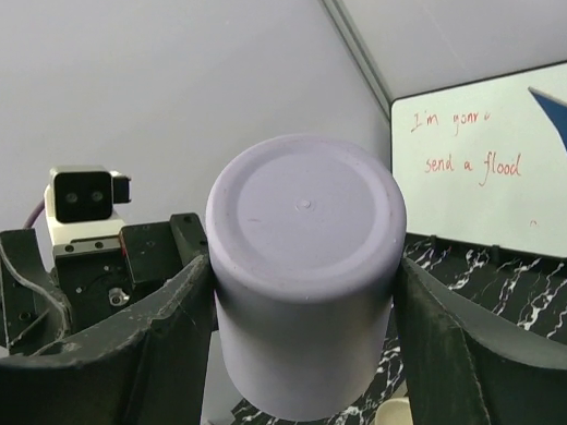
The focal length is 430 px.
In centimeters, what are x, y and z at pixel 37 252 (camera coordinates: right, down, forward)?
(-15.9, 2.6, 28.6)

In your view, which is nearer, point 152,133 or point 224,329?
point 224,329

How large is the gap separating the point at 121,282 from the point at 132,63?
1.726 ft

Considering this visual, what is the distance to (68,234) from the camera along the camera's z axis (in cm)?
33.5

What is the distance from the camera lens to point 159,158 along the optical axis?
0.760 m

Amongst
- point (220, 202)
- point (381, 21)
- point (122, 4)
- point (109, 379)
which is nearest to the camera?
point (109, 379)

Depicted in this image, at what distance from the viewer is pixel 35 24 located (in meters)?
0.666

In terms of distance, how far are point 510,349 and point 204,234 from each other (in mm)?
289

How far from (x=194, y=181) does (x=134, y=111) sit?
6.07 inches

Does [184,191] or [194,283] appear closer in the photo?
[194,283]

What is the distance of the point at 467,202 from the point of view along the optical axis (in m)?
0.769

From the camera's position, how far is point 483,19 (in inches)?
25.96

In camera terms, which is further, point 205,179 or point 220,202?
point 205,179

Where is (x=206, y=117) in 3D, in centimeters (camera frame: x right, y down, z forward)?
(-13.9, -17.4, 78.9)

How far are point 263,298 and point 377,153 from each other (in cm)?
89.1

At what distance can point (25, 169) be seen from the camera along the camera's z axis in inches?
26.71

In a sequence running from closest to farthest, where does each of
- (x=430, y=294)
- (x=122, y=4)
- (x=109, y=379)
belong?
(x=109, y=379)
(x=430, y=294)
(x=122, y=4)

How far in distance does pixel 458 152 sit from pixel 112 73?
62.1 centimetres

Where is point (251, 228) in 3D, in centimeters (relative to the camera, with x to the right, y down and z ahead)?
(-0.9, 0.5, 12.4)

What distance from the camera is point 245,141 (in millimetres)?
825

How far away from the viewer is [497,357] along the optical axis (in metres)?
0.065

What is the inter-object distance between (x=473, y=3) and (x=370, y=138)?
357mm

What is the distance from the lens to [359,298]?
11.7 cm
